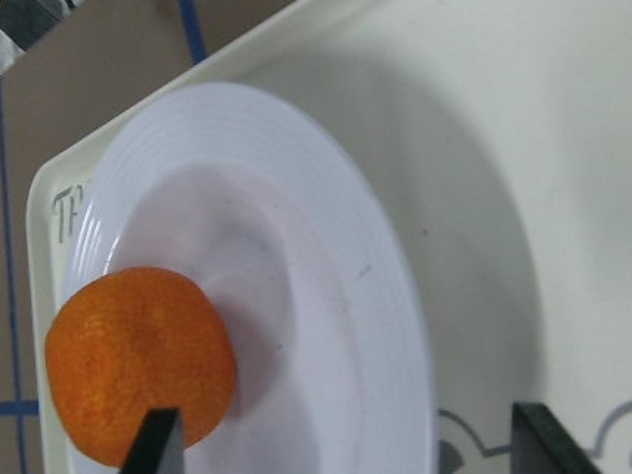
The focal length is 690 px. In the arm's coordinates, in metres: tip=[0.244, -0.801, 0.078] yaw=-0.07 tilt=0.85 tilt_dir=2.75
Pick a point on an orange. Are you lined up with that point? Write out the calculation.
Orange: pixel (136, 341)
Going straight down, the gripper lands at: (507, 392)
Error right in the image ≈ -0.110 m
Error up in the image ≈ 0.014 m
Image right, in the arm's axes = (cos(yaw), sin(yaw)) = (cos(-0.07), sin(-0.07)) = (0.998, -0.070)
Image up, in the arm's axes = (-sin(yaw), cos(yaw)) = (0.070, 0.998)
Move = error right × image right + error up × image up = -0.110 × (0.998, -0.070) + 0.014 × (0.070, 0.998) = (-0.109, 0.022) m
New position = tip + move = (0.244, -0.801) + (-0.109, 0.022) = (0.135, -0.779) m
Distance to move = √((-0.109)² + 0.022²) = 0.111 m
Lined up (within 0.02 m)? 0.111 ≥ 0.02, so no
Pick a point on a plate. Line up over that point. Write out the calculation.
Plate: pixel (222, 186)
Going straight down, the gripper lands at: (507, 392)
Error right in the image ≈ -0.107 m
Error up in the image ≈ 0.073 m
Image right, in the arm's axes = (cos(yaw), sin(yaw)) = (cos(-0.07), sin(-0.07)) = (0.998, -0.070)
Image up, in the arm's axes = (-sin(yaw), cos(yaw)) = (0.070, 0.998)
Move = error right × image right + error up × image up = -0.107 × (0.998, -0.070) + 0.073 × (0.070, 0.998) = (-0.102, 0.080) m
New position = tip + move = (0.244, -0.801) + (-0.102, 0.080) = (0.142, -0.721) m
Distance to move = √((-0.102)² + 0.080²) = 0.130 m
Lined up to begin with (within 0.02 m)? 0.130 ≥ 0.02, so no
